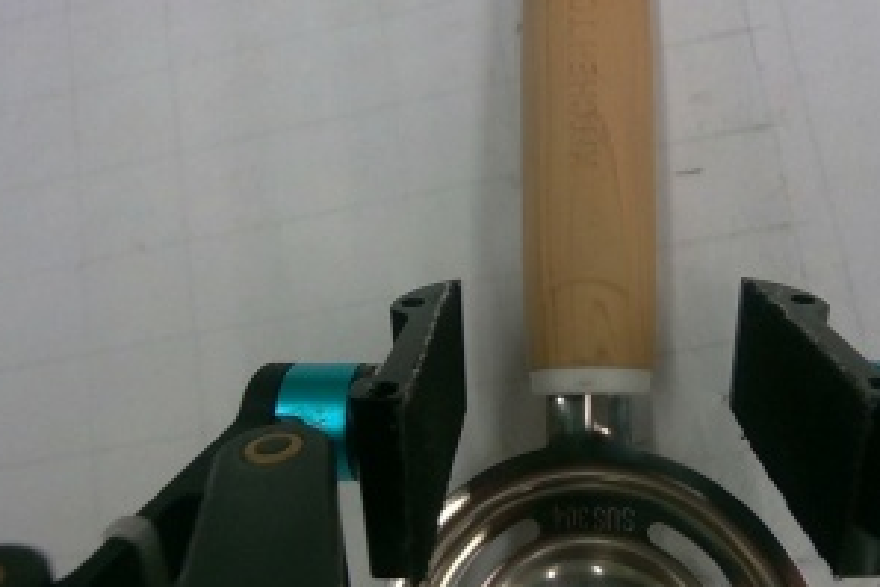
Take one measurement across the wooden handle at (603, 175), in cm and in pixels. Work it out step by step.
True size ≈ 2.2 cm
Opposite edges: (524, 175), (654, 175)
Apparent size = 654 - 524 = 130 px
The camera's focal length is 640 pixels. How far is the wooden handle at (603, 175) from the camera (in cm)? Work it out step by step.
Distance = focal length × true size / apparent size = 640 × 2.2 / 130 = 10.8 cm
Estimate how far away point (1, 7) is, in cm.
14.5
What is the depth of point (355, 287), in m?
0.125
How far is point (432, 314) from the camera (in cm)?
8.4
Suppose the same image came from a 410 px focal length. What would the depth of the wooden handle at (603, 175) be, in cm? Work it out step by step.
Distance = focal length × true size / apparent size = 410 × 2.2 / 130 = 6.9 cm
